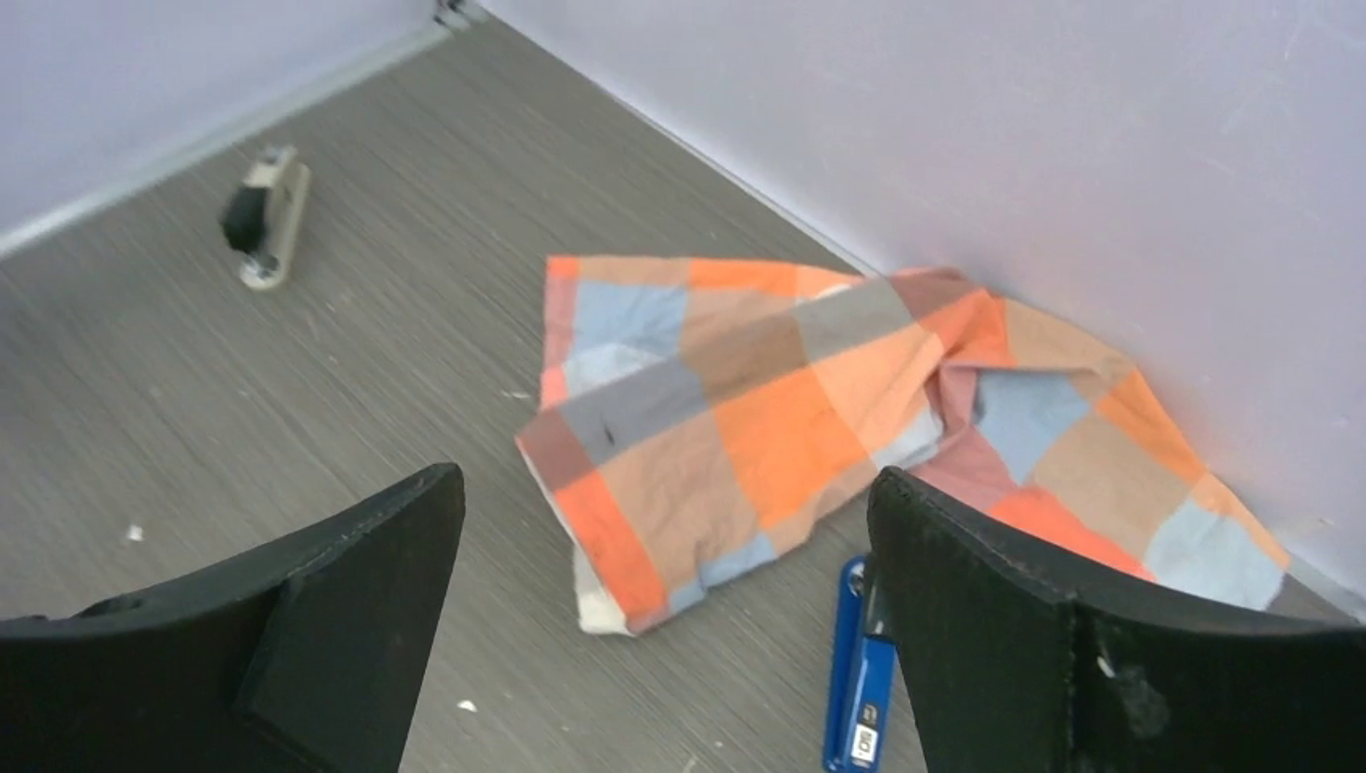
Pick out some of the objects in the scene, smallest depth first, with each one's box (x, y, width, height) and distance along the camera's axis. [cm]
1. blue stapler: [823, 556, 74, 217], 45.5 cm
2. plaid cloth: [517, 256, 772, 379], 51.6 cm
3. white and black stapler: [221, 145, 90, 146], 58.6 cm

